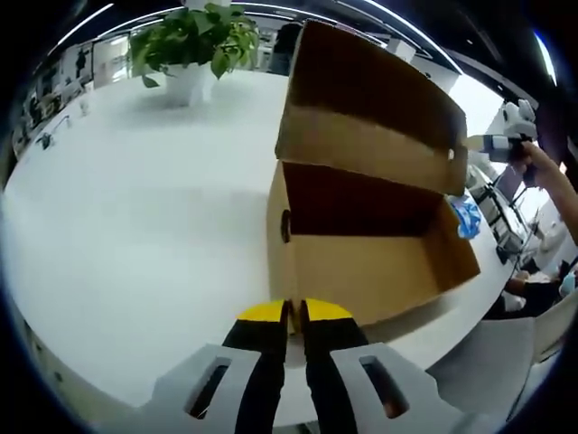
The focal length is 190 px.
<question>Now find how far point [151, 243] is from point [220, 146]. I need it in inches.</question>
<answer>approx 8.5 inches</answer>
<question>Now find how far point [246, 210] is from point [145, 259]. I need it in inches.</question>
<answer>approx 5.8 inches</answer>
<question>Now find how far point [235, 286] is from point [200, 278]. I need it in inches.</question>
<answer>approx 1.6 inches</answer>
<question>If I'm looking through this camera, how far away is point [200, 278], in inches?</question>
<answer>The camera is 7.0 inches from point [200, 278].</answer>
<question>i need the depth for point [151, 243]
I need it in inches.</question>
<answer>7.0 inches, roughly.</answer>
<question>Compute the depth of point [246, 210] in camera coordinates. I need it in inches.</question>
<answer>About 9.7 inches from the camera.</answer>
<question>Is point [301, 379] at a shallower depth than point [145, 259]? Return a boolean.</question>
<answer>true</answer>
